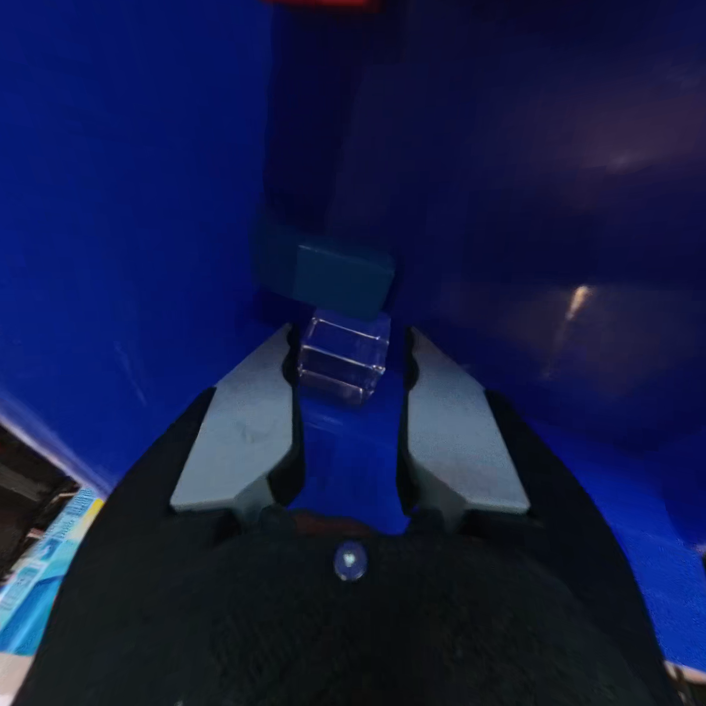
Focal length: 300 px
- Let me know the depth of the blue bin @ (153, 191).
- 7.3 cm
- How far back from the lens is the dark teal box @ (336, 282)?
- 12.3 cm
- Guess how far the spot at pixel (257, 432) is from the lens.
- 7.7 cm
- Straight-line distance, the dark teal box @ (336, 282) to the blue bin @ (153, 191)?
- 6.6 cm
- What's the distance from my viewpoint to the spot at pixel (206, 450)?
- 7.3 cm
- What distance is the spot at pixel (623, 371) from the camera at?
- 14.6 cm
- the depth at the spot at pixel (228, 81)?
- 8.1 cm
